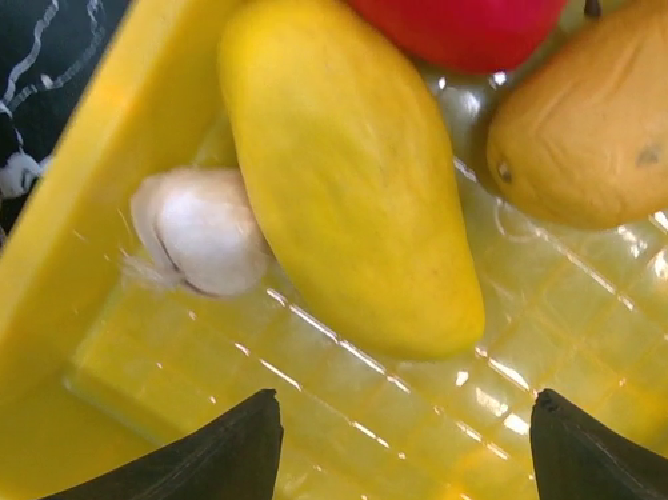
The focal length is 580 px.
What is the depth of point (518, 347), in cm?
23.4
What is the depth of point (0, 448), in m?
0.201
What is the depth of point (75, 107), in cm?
20.8
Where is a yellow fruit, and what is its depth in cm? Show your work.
Location: (346, 160)
Edge pixels: (252, 204), (451, 153)
Size in pixels = √((451 - 252)² + (204 - 153)²) = 205 px
Physical size ≈ 6.1 cm
Distance = focal length · physical size / size in pixels = 580 · 6.1 / 205 = 17.3 cm
